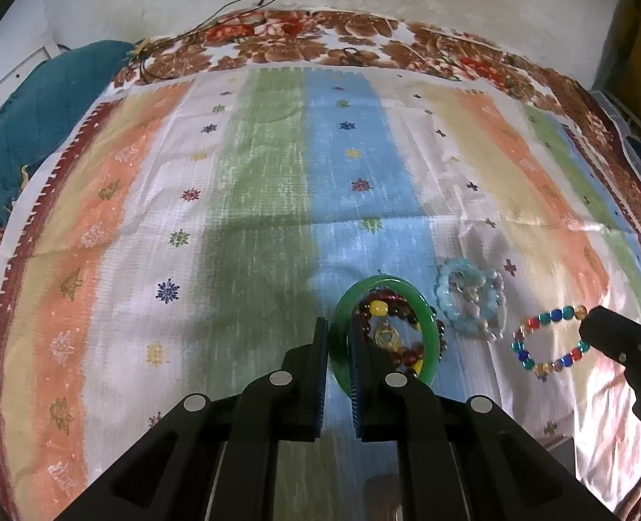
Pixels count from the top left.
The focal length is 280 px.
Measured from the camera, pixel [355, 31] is 21.2 in away.
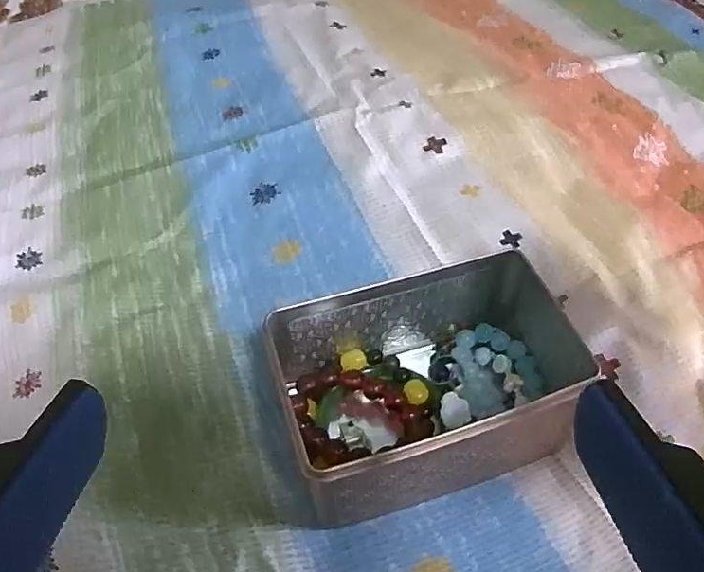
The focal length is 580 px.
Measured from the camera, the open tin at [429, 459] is 9.5 in away.
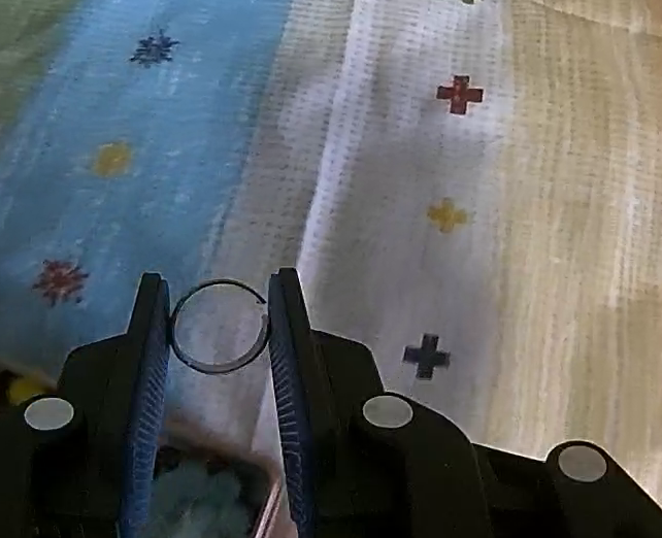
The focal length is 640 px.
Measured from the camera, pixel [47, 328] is 8.9 in away.
